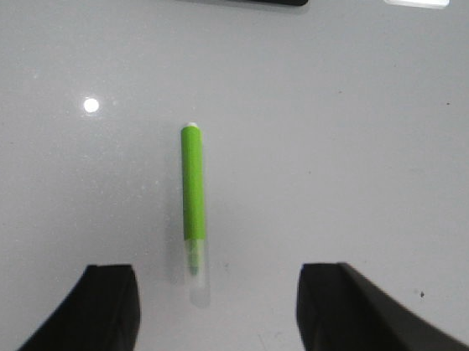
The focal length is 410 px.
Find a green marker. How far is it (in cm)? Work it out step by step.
Pixel: (190, 135)
Edge pixels: (190, 123), (196, 275)
Size in the image = sqrt((196 - 190)^2 + (275 - 123)^2) = 152 px
Actual size: about 12.3 cm
Depth = focal length * actual size / size in the image = 410 * 12.3 / 152 = 33.2 cm
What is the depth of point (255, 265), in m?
0.318
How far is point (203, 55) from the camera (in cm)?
37.7
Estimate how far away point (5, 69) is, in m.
0.362
